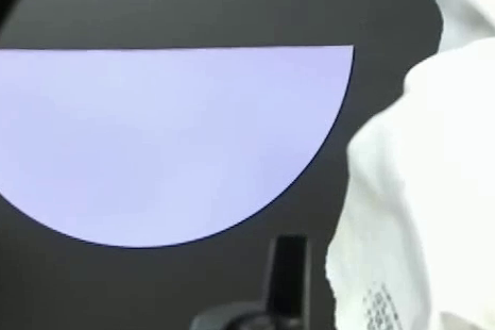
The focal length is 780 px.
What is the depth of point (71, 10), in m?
0.480
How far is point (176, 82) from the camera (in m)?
0.471
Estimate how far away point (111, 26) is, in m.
0.478
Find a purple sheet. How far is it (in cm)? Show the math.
Position in the image: (138, 143)
Edges: (154, 50), (156, 246)
Apparent size = √((156 - 154)² + (246 - 50)²) = 196 px
Physical size ≈ 11.8 cm
Distance = focal length · physical size / apparent size = 780 · 11.8 / 196 = 47.0 cm
